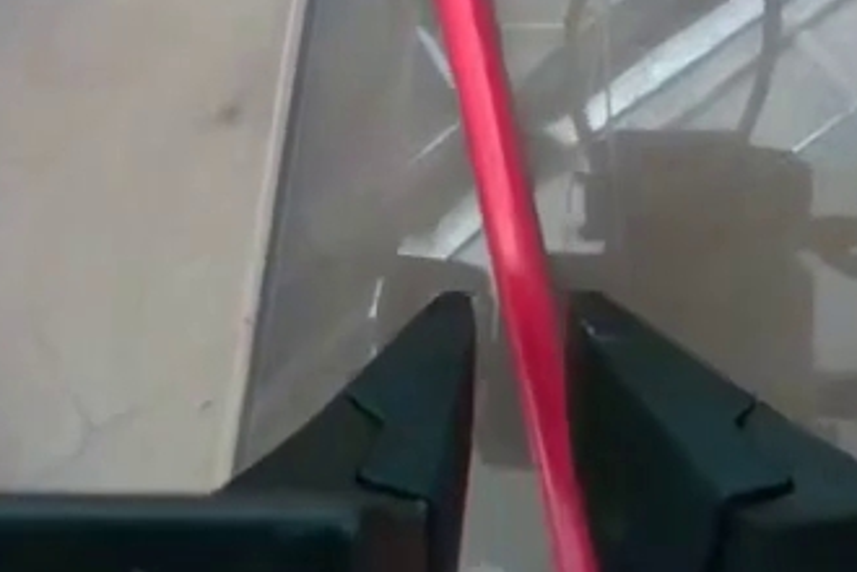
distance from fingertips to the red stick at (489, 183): 2.5 centimetres
